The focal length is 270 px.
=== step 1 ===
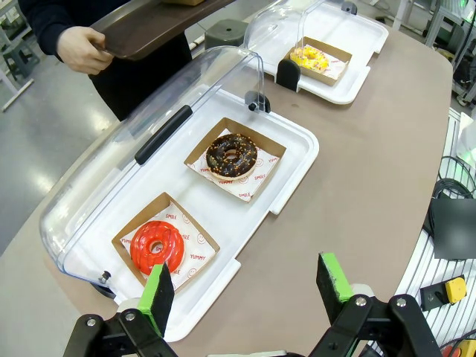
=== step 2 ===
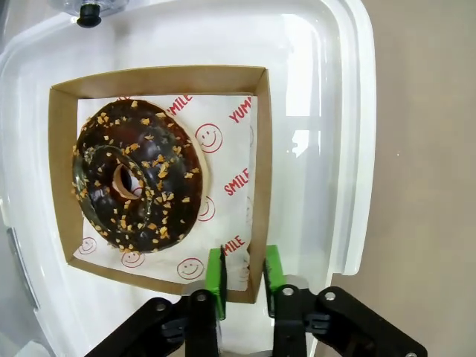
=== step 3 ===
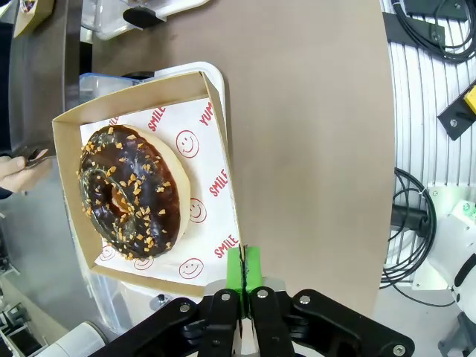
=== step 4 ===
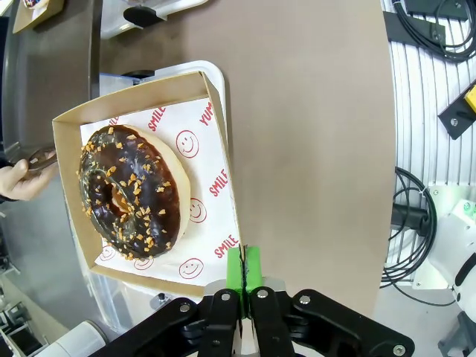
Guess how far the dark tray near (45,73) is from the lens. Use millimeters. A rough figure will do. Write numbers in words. two hundred ninety-one millimetres
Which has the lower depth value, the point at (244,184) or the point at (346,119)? the point at (346,119)
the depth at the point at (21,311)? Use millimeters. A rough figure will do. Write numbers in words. three thousand seven hundred ninety-six millimetres
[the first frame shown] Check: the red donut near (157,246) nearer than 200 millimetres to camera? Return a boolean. false
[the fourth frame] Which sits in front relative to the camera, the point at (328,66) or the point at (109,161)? the point at (109,161)
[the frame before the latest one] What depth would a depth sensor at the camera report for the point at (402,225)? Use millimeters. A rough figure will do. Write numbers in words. four hundred fifty-three millimetres
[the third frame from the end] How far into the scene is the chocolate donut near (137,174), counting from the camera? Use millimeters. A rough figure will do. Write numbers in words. one hundred forty millimetres
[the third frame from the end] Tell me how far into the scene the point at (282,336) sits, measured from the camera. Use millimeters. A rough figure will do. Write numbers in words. eighty-one millimetres
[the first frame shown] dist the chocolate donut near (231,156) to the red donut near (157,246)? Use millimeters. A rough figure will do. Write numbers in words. two hundred five millimetres
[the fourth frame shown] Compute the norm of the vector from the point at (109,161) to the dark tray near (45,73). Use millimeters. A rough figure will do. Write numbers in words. two hundred seventy-nine millimetres
